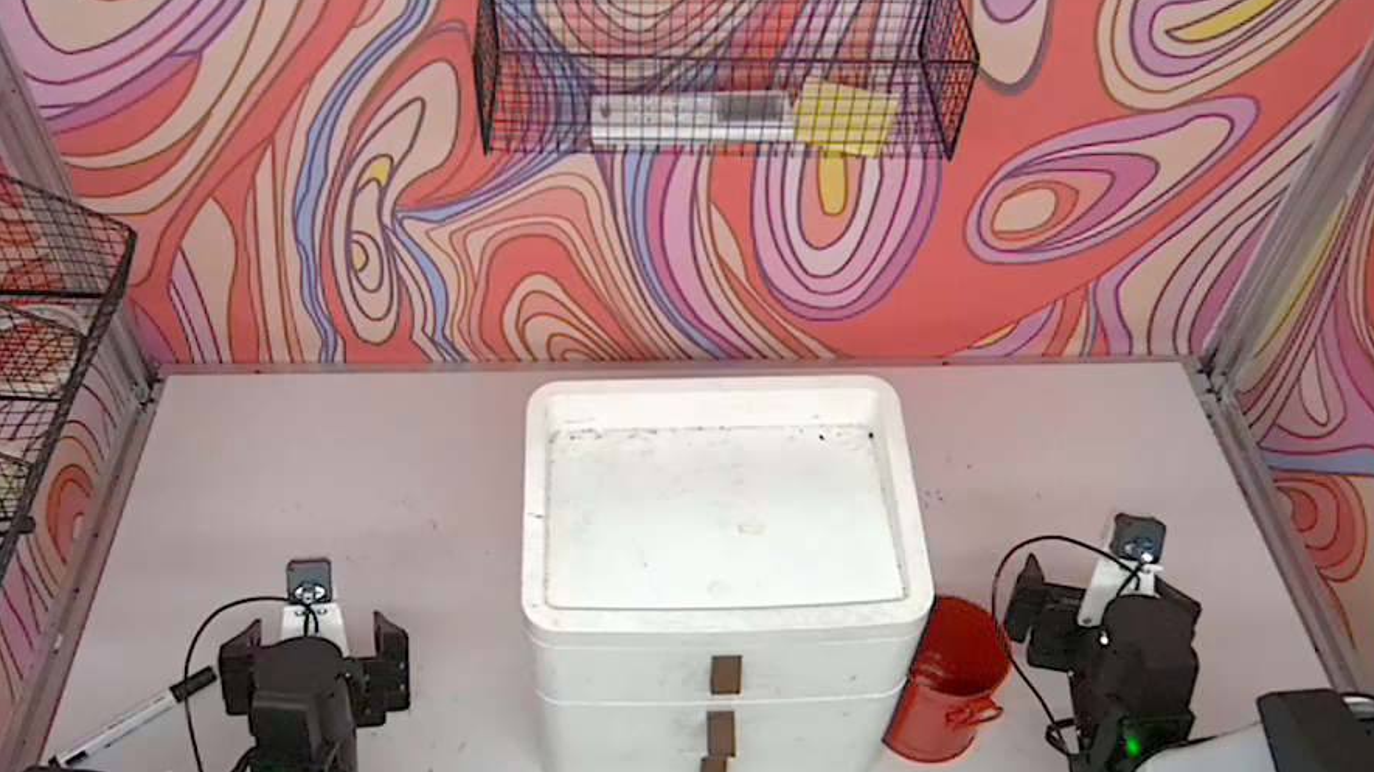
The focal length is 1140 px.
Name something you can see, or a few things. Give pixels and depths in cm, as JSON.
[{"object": "white three-drawer cabinet", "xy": [725, 581], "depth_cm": 76.9}, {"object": "yellow sponge in basket", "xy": [840, 115], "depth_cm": 92.6}, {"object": "clear box in basket", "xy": [702, 117], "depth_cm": 82.8}]
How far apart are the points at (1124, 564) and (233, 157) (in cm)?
85.2
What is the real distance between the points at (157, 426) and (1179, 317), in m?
1.104
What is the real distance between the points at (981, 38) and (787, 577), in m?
0.537
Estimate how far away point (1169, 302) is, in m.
1.217
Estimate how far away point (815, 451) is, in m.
0.847
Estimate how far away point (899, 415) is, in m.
0.823
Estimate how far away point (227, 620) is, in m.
0.780
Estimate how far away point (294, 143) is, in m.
1.064
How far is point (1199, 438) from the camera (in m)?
1.184
